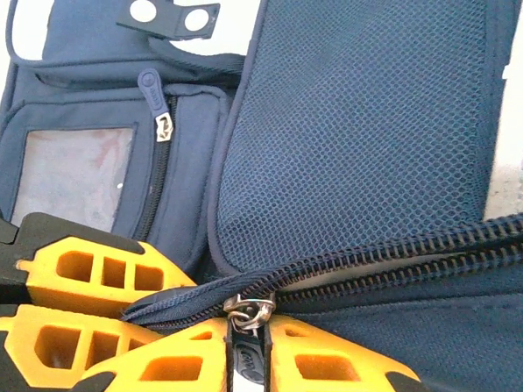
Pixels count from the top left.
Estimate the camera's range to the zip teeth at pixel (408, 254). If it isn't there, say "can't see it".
approx. 7.8 cm

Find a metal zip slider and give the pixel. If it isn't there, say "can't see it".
(250, 310)

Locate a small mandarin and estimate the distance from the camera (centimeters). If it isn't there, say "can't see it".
can't see it

